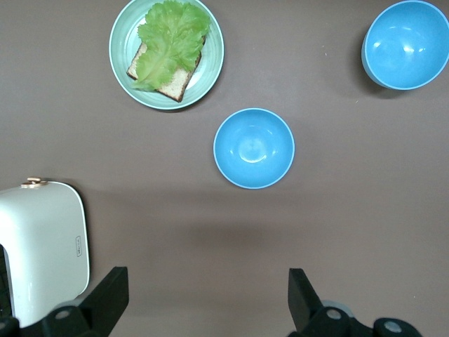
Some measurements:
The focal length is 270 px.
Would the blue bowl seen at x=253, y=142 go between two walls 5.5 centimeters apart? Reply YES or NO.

NO

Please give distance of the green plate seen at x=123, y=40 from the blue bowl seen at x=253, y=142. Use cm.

The real-world distance between the green plate seen at x=123, y=40 and the blue bowl seen at x=253, y=142 is approximately 29.2 centimeters.

